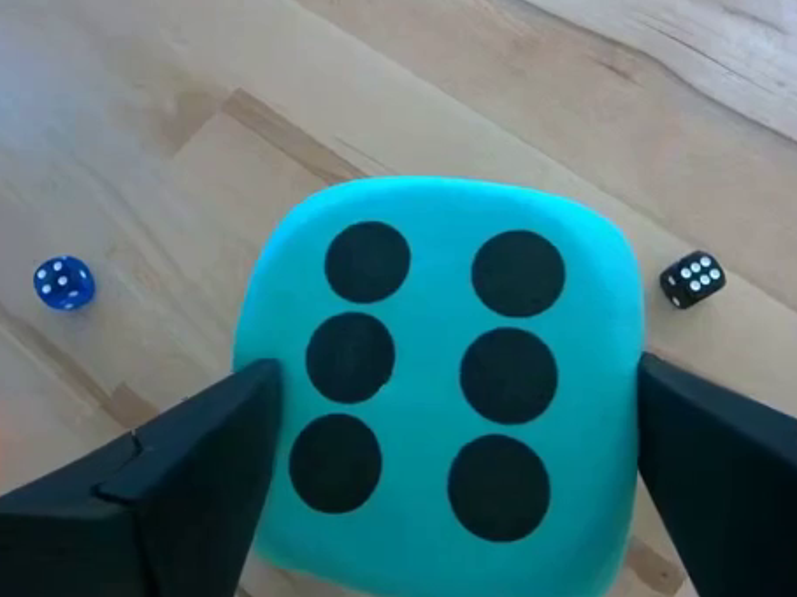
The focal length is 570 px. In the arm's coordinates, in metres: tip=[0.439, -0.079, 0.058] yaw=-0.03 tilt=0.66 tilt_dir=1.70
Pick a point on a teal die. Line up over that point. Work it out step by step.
Teal die: at (448, 383)
Going straight down, the gripper lands at: (465, 389)
Offset right in the image ≈ -0.003 m
Offset up in the image ≈ 0.001 m
Image right, in the arm's axes = (cos(yaw), sin(yaw)) = (cos(-0.03), sin(-0.03)) = (1.000, -0.030)
Image up, in the arm's axes = (-sin(yaw), cos(yaw)) = (0.030, 1.000)
Move = offset right * image right + offset up * image up = -0.003 * (1.000, -0.030) + 0.001 * (0.030, 1.000) = (-0.003, 0.001) m
New position = tip + move = (0.439, -0.079) + (-0.003, 0.001) = (0.436, -0.078) m
Distance to move = sqrt((-0.003)^2 + 0.001^2) = 0.003 m
Lined up to begin with (within 0.02 m)? 0.003 < 0.02, so yes
